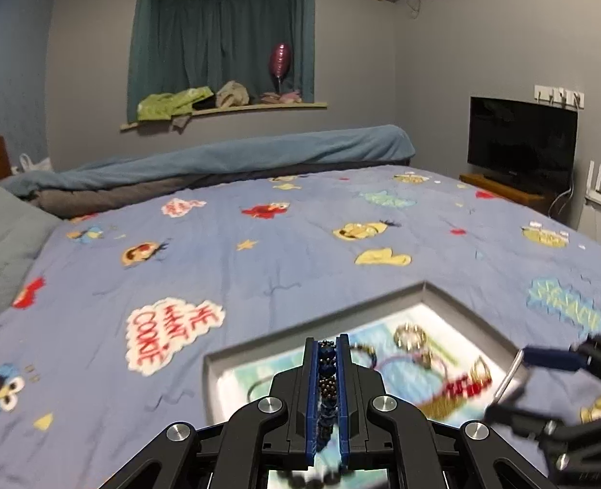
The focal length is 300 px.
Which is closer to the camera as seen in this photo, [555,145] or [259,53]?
[555,145]

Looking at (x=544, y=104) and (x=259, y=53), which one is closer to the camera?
(x=544, y=104)

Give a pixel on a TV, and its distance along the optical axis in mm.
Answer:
[521,143], 1211 mm

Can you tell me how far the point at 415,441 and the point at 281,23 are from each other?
314.7 centimetres

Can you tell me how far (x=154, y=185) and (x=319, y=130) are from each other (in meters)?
1.70

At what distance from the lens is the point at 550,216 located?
3.720 ft

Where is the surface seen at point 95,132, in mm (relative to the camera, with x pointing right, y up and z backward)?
(-1542, 870, -1733)

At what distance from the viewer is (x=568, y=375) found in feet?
0.69

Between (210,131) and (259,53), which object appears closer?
(210,131)

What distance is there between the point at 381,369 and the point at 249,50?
117.20 inches

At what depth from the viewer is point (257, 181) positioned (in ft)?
3.66

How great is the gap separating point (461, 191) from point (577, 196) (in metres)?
0.85

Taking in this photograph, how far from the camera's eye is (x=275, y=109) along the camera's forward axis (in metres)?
2.19

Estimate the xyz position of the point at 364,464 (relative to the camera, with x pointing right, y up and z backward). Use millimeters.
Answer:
(16, -58, -62)

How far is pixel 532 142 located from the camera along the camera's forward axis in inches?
45.07

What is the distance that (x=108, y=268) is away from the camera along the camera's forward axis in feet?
1.80

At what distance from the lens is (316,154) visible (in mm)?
1202

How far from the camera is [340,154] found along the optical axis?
122.0 cm
